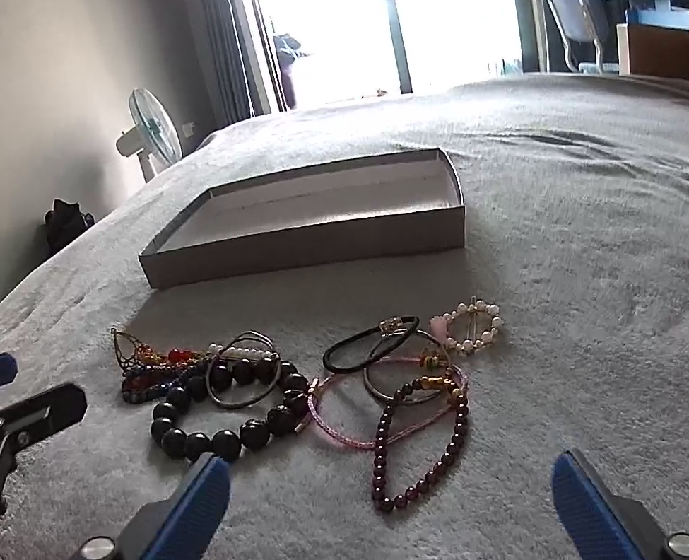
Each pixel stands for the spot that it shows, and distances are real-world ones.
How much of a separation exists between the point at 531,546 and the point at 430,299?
0.594 feet

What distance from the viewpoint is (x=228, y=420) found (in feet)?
0.713

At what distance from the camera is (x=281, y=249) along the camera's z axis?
358 millimetres

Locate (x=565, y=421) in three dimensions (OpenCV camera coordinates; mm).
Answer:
(101, 63, 173)

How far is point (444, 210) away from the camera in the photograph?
0.327m

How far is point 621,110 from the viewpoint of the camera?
2.402 ft

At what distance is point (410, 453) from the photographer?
184 mm

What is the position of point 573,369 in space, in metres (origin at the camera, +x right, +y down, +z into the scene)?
(0.119, 0.044, 0.200)

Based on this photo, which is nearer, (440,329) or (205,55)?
(440,329)

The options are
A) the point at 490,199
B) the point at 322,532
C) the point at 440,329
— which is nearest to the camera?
the point at 322,532

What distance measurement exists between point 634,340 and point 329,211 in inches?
13.04

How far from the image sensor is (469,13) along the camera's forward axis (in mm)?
2284

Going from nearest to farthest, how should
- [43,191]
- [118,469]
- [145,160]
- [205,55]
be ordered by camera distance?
1. [118,469]
2. [43,191]
3. [145,160]
4. [205,55]

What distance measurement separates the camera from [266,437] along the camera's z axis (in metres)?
0.193

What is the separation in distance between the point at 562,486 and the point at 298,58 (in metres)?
3.279

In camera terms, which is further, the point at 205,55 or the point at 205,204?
the point at 205,55

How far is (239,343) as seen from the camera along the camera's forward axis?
287 mm

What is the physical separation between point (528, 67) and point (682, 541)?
2.802m

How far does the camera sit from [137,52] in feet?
6.451

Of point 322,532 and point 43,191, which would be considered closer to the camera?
point 322,532

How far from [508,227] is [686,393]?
0.213 m

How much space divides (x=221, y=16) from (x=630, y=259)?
2.720m

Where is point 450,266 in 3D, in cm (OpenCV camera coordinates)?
(7.8, -1.1, 31.6)
